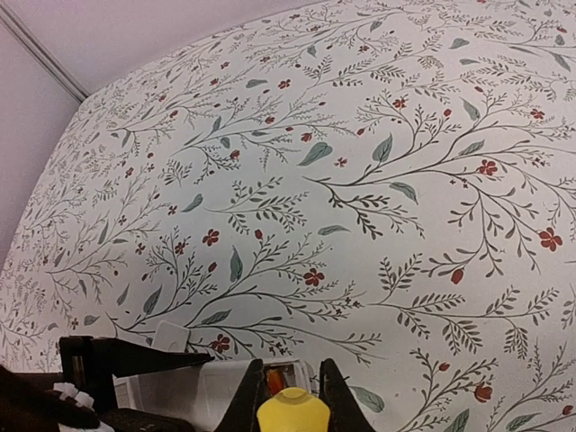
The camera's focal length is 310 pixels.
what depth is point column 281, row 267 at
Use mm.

Approximately 232 millimetres.

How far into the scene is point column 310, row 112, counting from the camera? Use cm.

I'd say 30.3 centimetres.

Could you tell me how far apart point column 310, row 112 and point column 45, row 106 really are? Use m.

It comes to 0.735 metres.

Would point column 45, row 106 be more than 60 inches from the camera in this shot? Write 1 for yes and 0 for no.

0

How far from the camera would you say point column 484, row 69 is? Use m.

About 0.252 metres.

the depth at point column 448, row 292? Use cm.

Around 18.0 centimetres.

